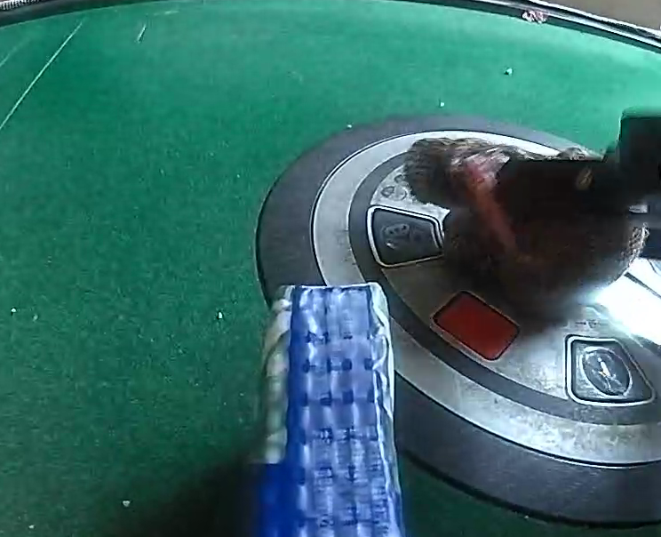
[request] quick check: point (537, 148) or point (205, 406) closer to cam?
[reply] point (205, 406)
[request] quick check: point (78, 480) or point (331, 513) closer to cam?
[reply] point (331, 513)
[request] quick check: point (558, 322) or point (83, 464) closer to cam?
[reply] point (83, 464)
